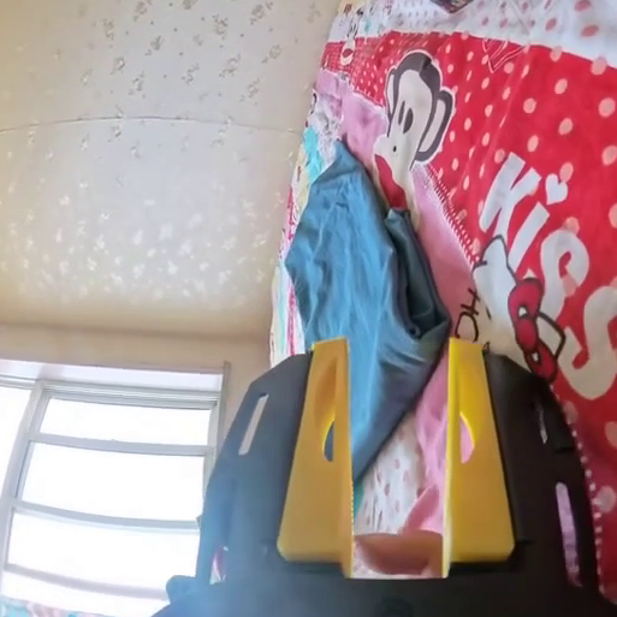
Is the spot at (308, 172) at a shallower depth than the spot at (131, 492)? yes
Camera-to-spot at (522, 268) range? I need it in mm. 116 millimetres
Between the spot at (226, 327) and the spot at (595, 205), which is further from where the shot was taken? the spot at (226, 327)
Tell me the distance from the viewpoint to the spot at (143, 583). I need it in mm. 1276 millimetres
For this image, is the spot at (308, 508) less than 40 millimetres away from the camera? no
